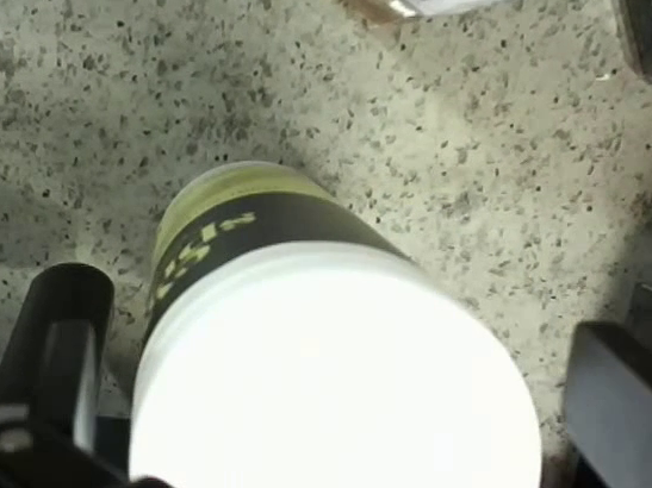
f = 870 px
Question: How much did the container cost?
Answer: The photo can't show what the container cost.

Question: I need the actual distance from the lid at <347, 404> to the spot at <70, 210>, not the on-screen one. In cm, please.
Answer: about 21.9 centimetres

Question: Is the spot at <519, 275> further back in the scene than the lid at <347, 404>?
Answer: yes

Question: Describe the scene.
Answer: A container with a bright white end and a dark and yellow-green label fills much of the lower view, over a pale speckled surface. Dark gripper parts show at the left and right edges. Parts of other objects are cut off along the top edge.

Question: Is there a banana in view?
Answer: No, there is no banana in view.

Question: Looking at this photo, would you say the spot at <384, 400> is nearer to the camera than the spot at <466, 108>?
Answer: yes

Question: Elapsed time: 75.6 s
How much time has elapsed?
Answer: 75.6 s

